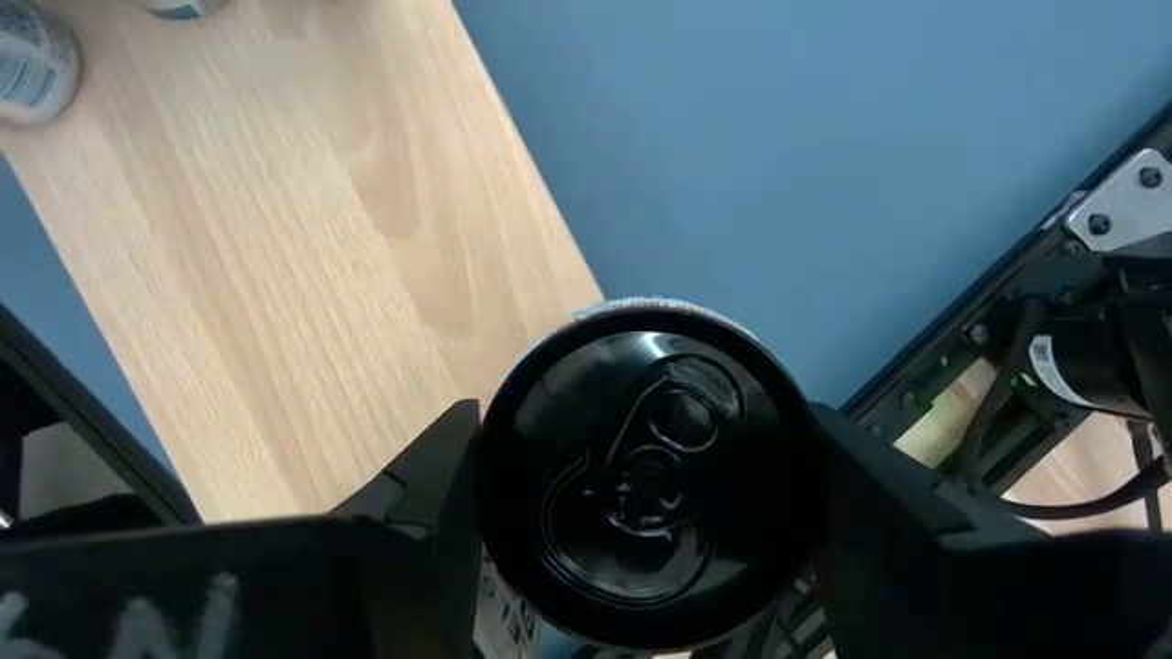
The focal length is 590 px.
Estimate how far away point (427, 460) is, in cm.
7.8
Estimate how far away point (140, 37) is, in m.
0.232
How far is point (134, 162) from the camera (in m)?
0.234
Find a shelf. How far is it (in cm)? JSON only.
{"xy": [348, 202], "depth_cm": 23.2}
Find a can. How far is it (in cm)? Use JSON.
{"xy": [645, 465], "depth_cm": 8.6}
